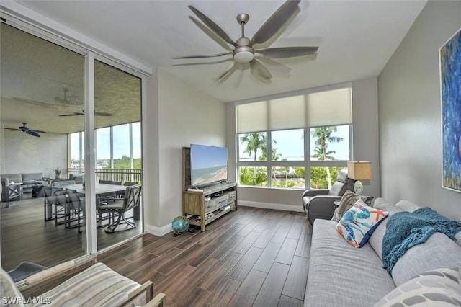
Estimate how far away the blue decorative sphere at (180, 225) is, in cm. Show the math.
Opposite edges: (180, 215), (180, 233)
Real size ≈ 29.8 cm
Apparent size = 233 − 215 = 18 px
Focal length ≈ 190 px
Depth = focal length × real size / apparent size = 190 × 29.8 / 18 = 314.6 cm
